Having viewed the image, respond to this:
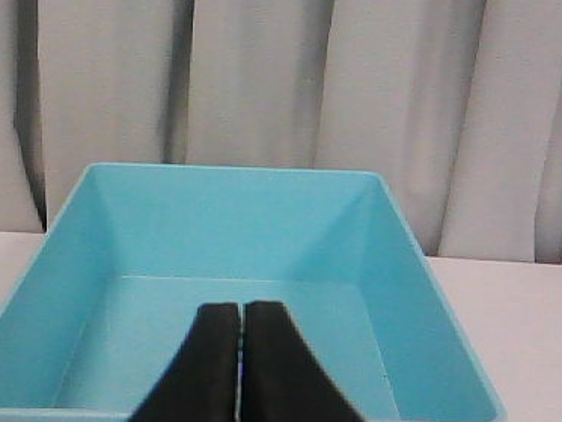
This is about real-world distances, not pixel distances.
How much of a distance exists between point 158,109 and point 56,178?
114 millimetres

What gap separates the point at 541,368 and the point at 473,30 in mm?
271

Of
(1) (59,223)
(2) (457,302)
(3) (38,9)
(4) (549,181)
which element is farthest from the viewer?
(4) (549,181)

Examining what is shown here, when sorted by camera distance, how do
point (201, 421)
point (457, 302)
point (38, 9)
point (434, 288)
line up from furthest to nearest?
1. point (457, 302)
2. point (38, 9)
3. point (434, 288)
4. point (201, 421)

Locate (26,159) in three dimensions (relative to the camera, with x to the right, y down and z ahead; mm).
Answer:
(-228, -46, 653)

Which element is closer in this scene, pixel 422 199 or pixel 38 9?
pixel 38 9

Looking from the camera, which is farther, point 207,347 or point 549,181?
point 549,181

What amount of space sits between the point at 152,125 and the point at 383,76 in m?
0.20

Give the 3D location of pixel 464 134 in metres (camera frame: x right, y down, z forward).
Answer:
(0.158, -0.066, 0.648)

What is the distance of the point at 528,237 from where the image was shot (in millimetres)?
692

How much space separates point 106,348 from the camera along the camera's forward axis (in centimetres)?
52.5

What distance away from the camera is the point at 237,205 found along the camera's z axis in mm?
599

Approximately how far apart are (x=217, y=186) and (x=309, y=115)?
0.11 meters

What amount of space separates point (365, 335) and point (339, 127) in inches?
6.98

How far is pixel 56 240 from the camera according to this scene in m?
0.47

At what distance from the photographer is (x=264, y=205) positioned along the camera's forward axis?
601 millimetres

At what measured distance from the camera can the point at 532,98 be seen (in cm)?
62.3

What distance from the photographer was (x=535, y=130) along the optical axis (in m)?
0.64

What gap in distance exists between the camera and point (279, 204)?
1.971 ft

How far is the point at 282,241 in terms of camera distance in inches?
24.18

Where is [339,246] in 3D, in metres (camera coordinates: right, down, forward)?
(0.048, 0.029, 0.618)

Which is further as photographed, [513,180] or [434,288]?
[513,180]

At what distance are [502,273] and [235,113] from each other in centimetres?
27.9
